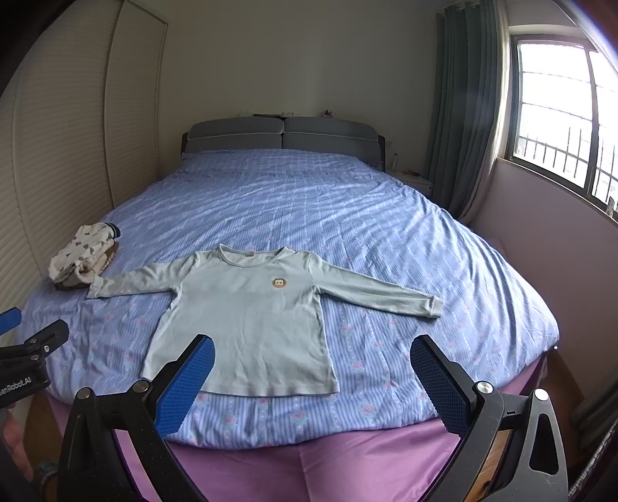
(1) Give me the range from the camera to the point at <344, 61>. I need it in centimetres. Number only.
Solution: 172.4
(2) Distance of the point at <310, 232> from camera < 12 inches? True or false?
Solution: False
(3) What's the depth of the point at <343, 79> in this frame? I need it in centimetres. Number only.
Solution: 183.3
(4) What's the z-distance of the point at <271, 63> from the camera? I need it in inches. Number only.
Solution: 66.4
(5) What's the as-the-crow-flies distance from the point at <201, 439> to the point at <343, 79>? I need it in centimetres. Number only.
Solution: 268.5
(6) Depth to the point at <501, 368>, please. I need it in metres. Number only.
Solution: 0.365
